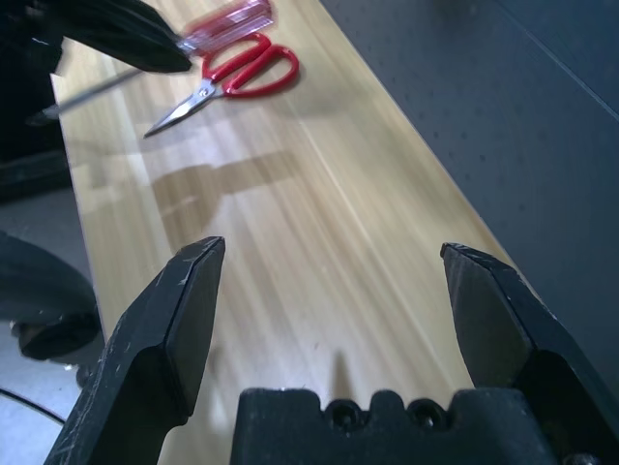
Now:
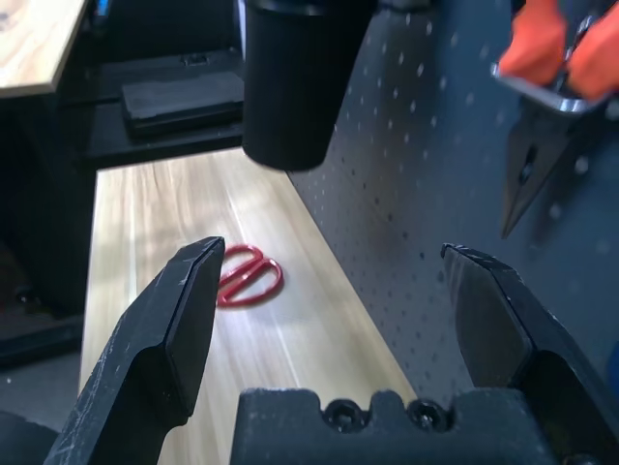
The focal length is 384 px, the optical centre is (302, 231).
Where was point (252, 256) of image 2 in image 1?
[259, 43]
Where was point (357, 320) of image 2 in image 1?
[389, 113]
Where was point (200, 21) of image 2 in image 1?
out of view
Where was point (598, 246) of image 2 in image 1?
out of view
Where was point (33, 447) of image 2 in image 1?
[28, 258]
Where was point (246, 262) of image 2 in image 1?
[252, 49]
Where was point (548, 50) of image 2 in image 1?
out of view
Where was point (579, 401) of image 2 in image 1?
on the gripper
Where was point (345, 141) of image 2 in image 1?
out of view
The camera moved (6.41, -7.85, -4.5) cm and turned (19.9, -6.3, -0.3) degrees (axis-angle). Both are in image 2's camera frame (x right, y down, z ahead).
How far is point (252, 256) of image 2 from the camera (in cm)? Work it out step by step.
In image 1: (259, 43)
Lens distortion: small
Corrected for the turn = (259, 43) rotated by (-19.9, 6.3, 0.3) degrees = (304, 190)
Parallax in y = 190 - 256 = -66 px
Pixels from centre = 190 - 231 = -41 px
Depth = (focal length * move down - pixels from centre * move ahead) / parallax = (384 * (-7.85) - (-41) * (-4.5)) / (-66) = (-3014.4 - 184.5) / (-66) = -3198.9 / (-66) = 48.5 cm
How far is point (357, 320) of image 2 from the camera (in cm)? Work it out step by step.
In image 1: (389, 113)
Lens distortion: small
Corrected for the turn = (389, 113) rotated by (-19.9, 6.3, 0.3) degrees = (430, 249)
Parallax in x = 430 - 357 = 73 px
Pixels from centre = 430 - 302 = 128 px
Depth = (focal length * move right - pixels from centre * move ahead) / parallax = (384 * 6.41 - 128 * (-4.5)) / 73 = (2461.44 - (-576)) / 73 = 3037.44 / 73 = 41.6 cm
